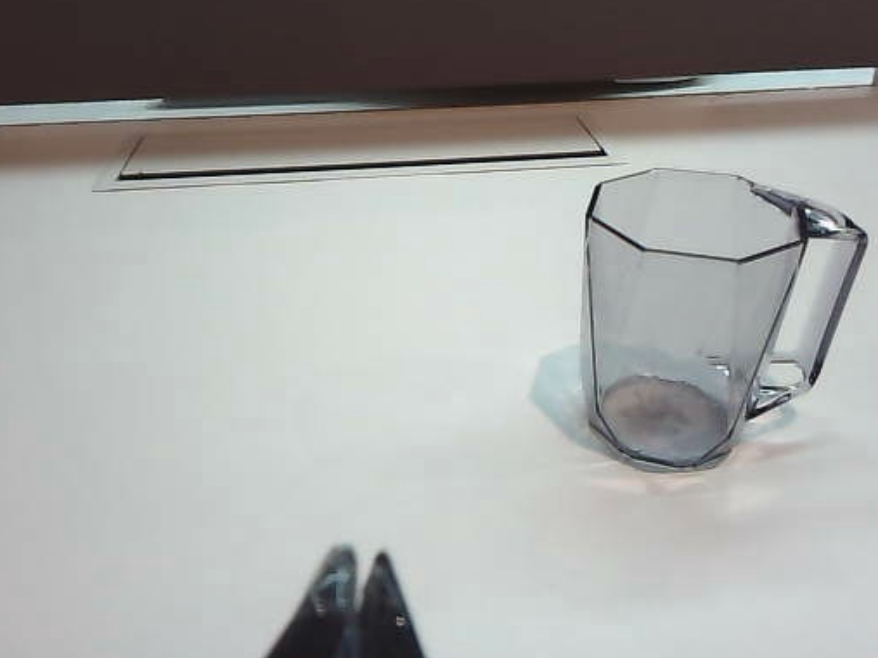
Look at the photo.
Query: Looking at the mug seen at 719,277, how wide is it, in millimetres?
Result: 107 mm
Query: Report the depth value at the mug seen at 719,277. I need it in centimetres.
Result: 27 cm
